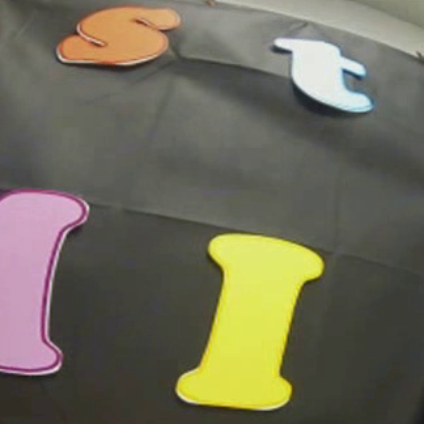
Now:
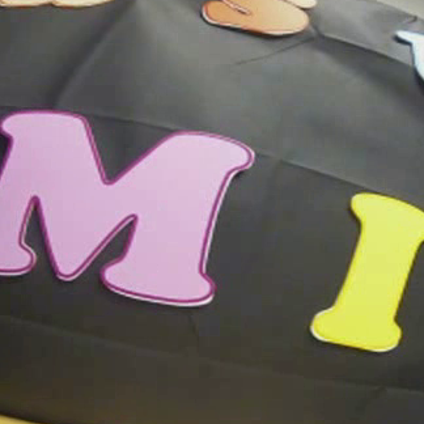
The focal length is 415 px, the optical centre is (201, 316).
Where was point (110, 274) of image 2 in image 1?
out of view
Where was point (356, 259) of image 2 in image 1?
[222, 310]
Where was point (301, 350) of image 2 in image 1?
[173, 413]
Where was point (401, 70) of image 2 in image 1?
[275, 83]
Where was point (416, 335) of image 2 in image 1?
[313, 387]
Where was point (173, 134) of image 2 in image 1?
[6, 195]
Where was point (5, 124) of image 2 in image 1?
out of view
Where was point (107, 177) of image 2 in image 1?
out of view
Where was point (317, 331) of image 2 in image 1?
[184, 394]
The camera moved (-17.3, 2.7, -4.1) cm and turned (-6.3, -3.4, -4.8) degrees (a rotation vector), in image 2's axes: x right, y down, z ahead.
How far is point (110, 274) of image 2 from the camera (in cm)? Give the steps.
In image 1: out of view, so can't triangulate
Depth by eye ≈ 54.3 cm
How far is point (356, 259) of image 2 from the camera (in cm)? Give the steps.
In image 1: (222, 310)
Lens distortion: too large to triangulate
Depth by eye ≈ 58.4 cm
